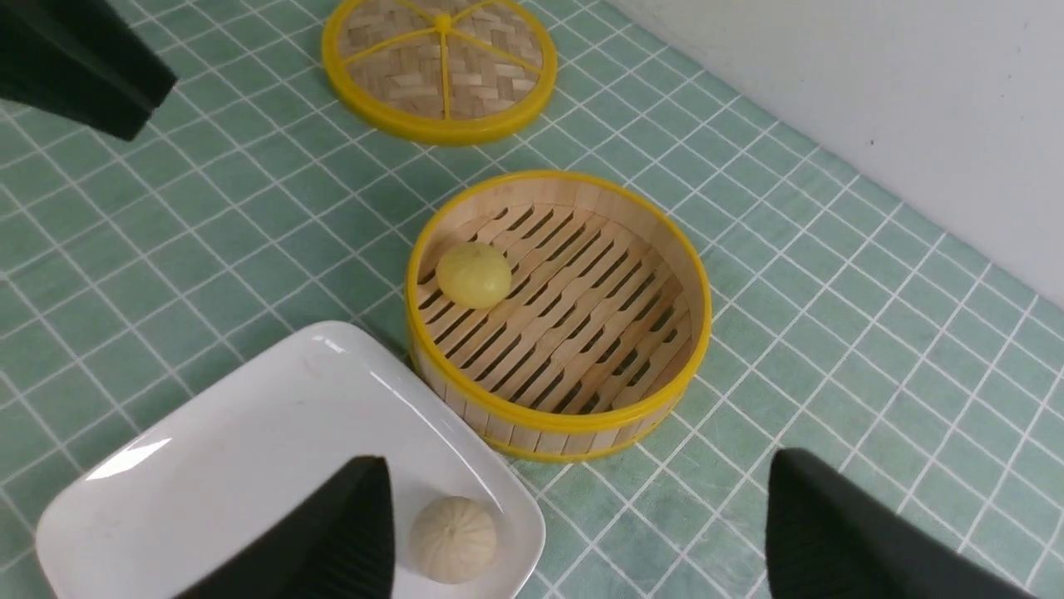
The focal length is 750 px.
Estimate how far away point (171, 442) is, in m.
0.498
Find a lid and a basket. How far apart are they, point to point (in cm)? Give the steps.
Lid: at (441, 65), depth ≈ 71.2 cm
Basket: at (563, 367), depth ≈ 55.4 cm
Offset across the image ≈ 29.5 cm
Depth offset = 71.2 - 55.4 = 15.8 cm
Total distance = √(offset across the image² + depth offset²) = √(29.5² + 15.8²) = 33.5 cm
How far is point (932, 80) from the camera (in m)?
0.654
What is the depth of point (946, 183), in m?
0.704
